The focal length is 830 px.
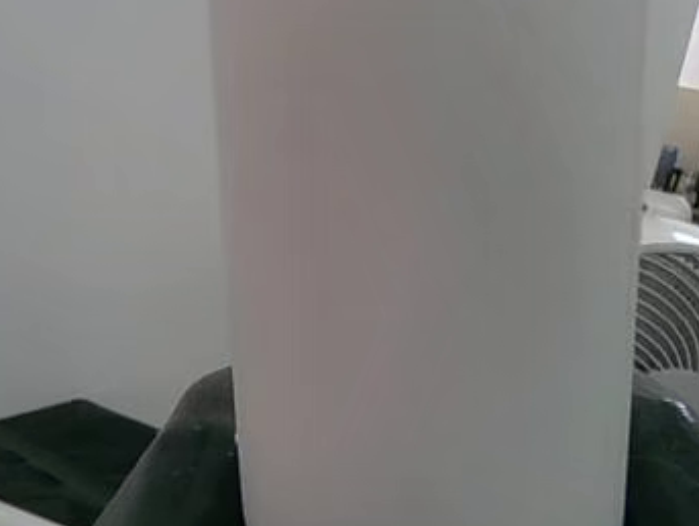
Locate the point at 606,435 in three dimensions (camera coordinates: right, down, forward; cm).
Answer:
(1.9, 1.3, 6.1)

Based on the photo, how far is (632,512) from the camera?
0.217 feet

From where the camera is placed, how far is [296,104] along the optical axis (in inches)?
2.25

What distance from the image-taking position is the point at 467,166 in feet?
0.182

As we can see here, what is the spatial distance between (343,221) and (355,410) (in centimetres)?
1.3

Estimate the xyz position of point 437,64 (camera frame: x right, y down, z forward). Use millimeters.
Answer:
(6, -13, 55)

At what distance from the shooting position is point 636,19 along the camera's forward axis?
5.9cm

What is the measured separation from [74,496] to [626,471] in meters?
0.525

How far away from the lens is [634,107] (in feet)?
0.193

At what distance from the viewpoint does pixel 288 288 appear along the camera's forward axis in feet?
0.191

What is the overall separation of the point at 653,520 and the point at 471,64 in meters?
0.039

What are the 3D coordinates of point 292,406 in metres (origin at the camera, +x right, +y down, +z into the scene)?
(-0.004, 0.010, 0.059)

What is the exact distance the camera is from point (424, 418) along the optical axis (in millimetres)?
56

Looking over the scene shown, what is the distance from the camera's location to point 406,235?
56 millimetres

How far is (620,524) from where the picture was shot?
6.5cm

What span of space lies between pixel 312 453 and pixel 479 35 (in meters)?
0.031

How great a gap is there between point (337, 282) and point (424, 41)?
0.017m
